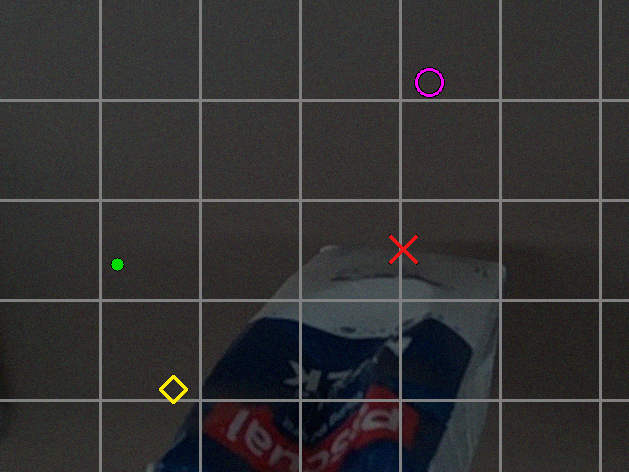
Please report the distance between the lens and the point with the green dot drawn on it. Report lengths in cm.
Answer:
44.5 centimeters
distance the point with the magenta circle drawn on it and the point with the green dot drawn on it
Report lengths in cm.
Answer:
20.3 centimeters
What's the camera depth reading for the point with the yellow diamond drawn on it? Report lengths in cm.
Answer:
45.6 centimeters
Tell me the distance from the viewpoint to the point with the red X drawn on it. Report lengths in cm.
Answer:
39.8 centimeters
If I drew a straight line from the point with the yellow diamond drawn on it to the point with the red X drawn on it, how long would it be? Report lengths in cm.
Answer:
16.6 centimeters
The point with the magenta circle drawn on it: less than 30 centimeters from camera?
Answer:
No
